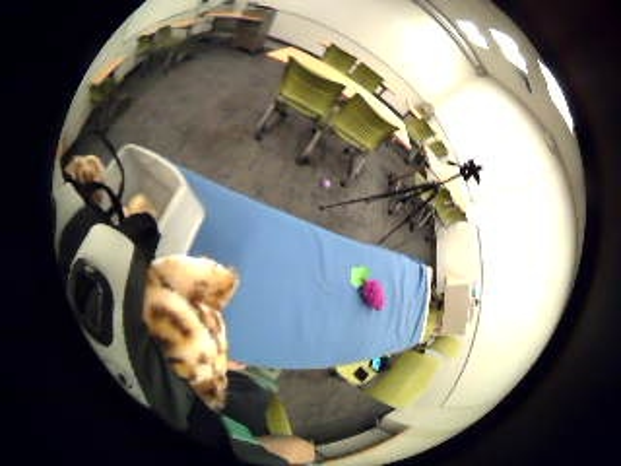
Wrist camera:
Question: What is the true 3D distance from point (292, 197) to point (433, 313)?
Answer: 197.6 centimeters

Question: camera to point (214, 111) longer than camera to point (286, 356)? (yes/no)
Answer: Yes

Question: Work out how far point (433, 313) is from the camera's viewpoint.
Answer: 114.9 centimeters

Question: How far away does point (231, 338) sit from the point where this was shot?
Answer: 28.2 centimeters

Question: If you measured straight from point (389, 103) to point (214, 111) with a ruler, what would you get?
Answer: 326.8 centimeters

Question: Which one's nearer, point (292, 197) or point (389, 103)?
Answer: Point (292, 197)

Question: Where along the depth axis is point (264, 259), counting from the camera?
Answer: 38.3 centimeters

